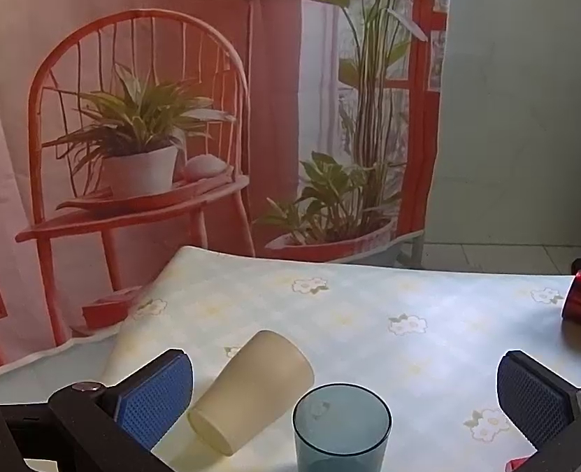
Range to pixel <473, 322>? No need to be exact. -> ~0.56 m
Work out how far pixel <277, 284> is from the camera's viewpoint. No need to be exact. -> ~0.64 m
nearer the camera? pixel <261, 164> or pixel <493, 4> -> Pixel <261, 164>
